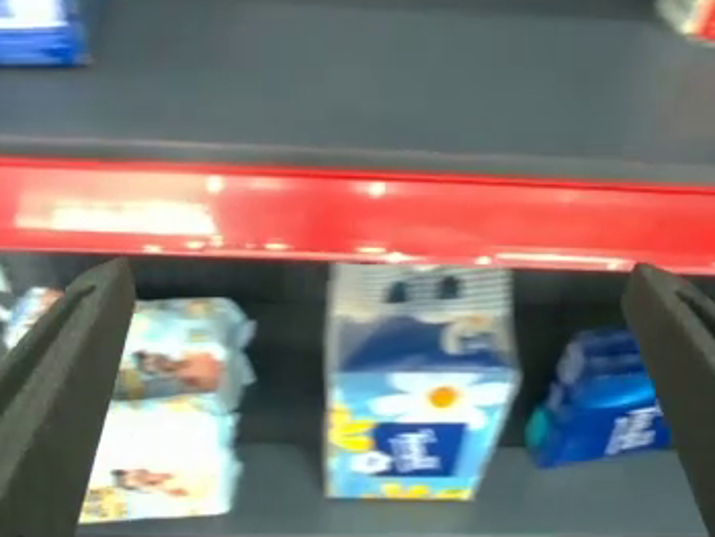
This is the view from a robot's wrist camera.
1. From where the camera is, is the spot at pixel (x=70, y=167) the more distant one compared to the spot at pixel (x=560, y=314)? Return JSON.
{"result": false}
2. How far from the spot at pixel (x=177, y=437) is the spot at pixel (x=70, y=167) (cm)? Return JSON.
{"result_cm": 31.7}
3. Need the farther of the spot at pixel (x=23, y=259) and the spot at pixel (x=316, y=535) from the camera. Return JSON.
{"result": "spot at pixel (x=23, y=259)"}
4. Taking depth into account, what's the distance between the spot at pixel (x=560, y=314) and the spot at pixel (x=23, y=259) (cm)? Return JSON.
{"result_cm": 61.9}
